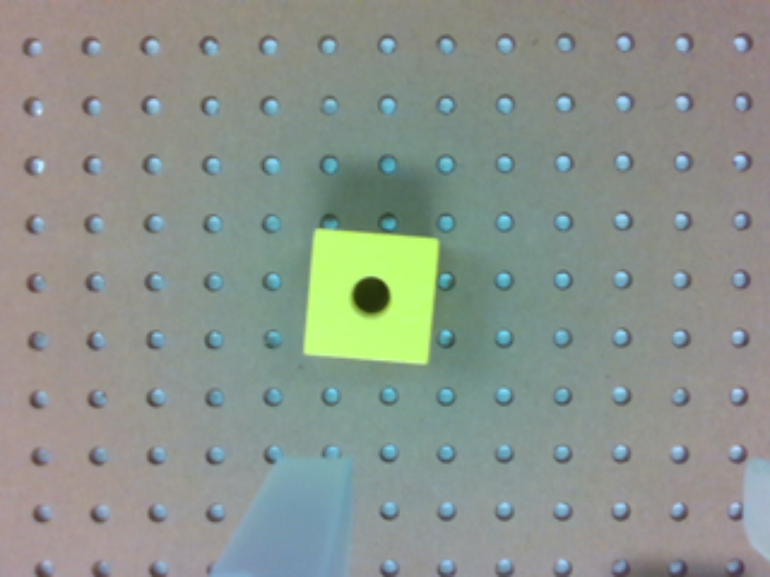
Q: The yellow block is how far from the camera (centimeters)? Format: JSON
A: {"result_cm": 30.7}
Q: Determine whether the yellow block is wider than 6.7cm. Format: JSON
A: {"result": false}
